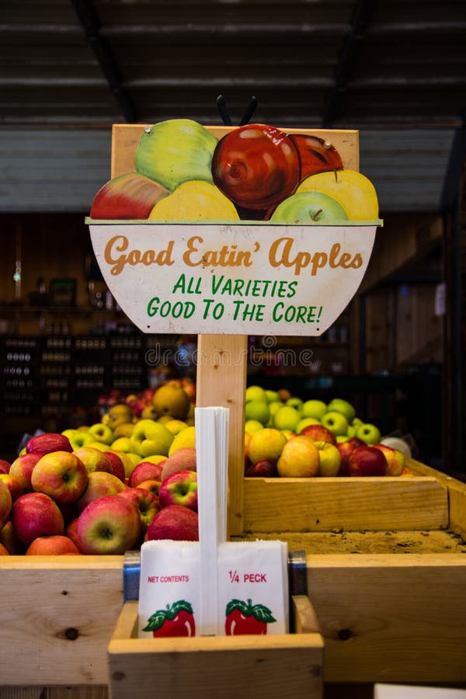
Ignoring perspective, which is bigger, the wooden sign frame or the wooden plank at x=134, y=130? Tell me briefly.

The wooden sign frame is the larger one.

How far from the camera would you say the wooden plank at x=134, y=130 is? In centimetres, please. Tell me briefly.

Somewhere near 114.7 centimetres.

